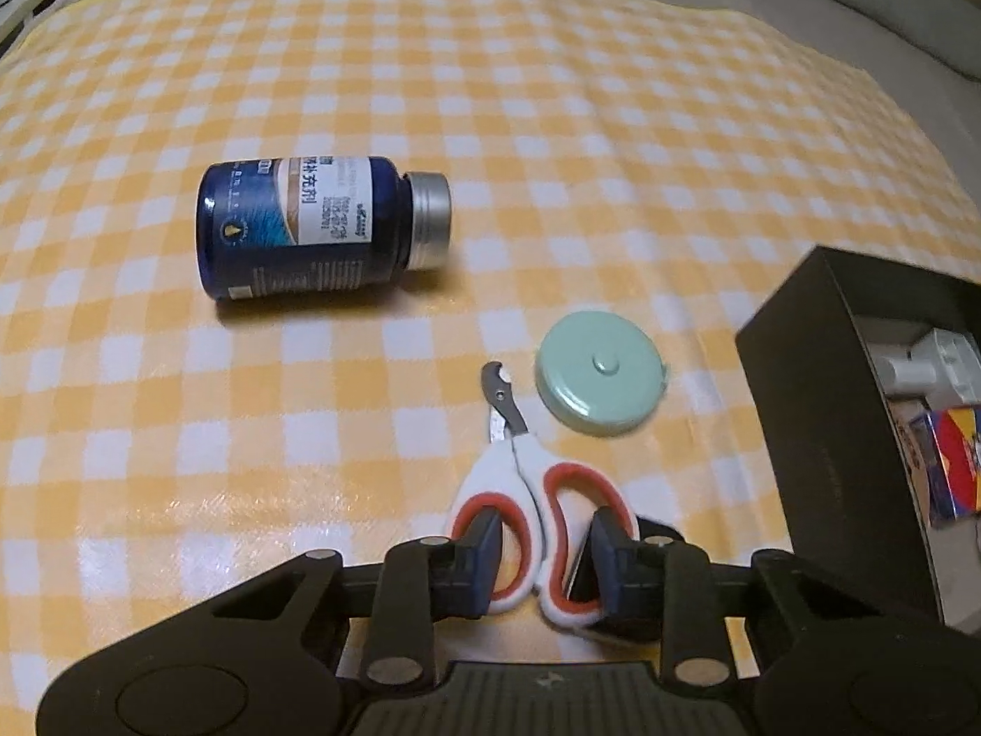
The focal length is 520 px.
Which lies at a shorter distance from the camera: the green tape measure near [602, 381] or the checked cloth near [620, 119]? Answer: The green tape measure is closer to the camera.
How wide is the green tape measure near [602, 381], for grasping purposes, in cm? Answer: That'd be about 5.1 cm.
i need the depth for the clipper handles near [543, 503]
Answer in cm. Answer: I'd say 16.6 cm.
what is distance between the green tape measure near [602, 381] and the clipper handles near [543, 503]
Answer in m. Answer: Around 0.054 m, point to point.
